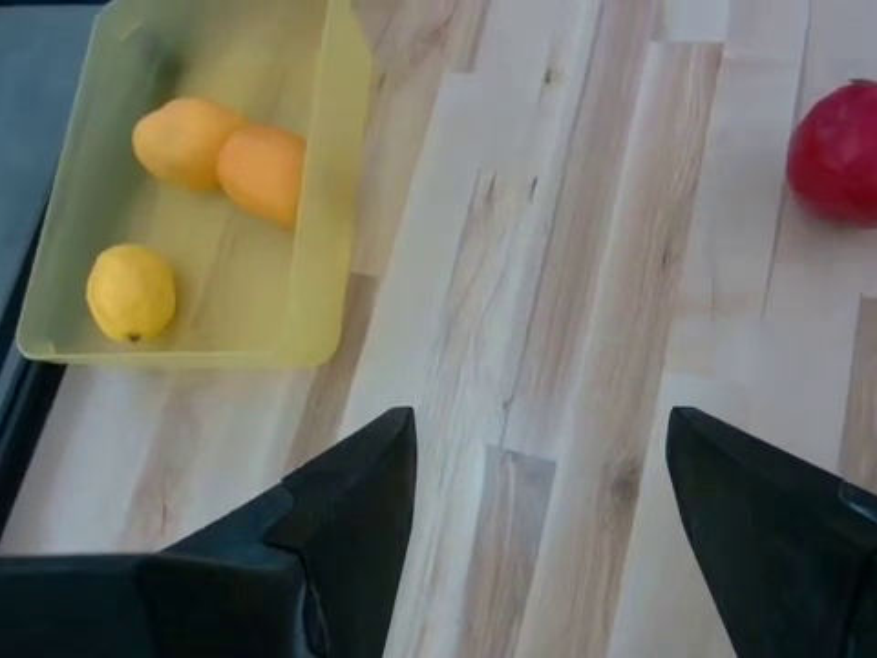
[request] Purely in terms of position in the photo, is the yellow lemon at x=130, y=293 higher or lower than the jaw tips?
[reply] Higher
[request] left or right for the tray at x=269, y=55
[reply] Left
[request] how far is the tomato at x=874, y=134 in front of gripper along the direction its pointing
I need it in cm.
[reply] 17.0 centimeters
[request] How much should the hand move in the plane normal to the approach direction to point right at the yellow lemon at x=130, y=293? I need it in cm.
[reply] Left by 23.8 centimeters, down by 4.7 centimeters
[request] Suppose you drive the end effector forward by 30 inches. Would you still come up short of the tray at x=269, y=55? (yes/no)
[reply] No
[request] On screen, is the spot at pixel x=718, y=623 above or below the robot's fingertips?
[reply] Below
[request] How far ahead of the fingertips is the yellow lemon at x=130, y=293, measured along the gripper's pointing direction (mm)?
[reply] 262 millimeters
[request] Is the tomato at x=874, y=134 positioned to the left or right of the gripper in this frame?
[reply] Right
